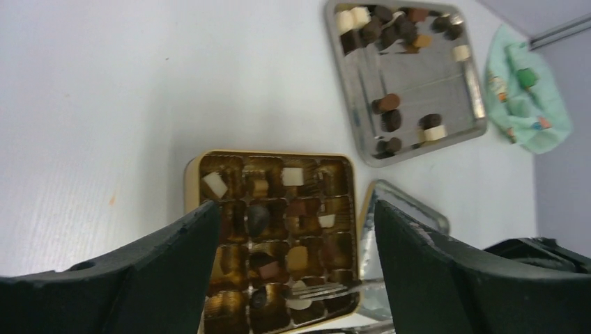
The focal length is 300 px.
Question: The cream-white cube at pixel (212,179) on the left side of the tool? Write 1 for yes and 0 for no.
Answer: 1

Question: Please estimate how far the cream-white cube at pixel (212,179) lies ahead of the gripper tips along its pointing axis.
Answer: ~9.8 centimeters.

